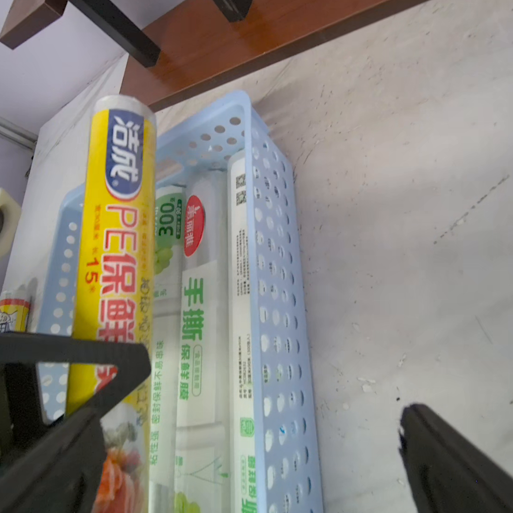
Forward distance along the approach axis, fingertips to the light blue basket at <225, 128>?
19.3 cm

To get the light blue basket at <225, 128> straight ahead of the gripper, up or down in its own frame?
up

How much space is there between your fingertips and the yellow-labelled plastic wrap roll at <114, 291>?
10.2 cm

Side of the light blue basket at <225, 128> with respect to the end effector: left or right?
left

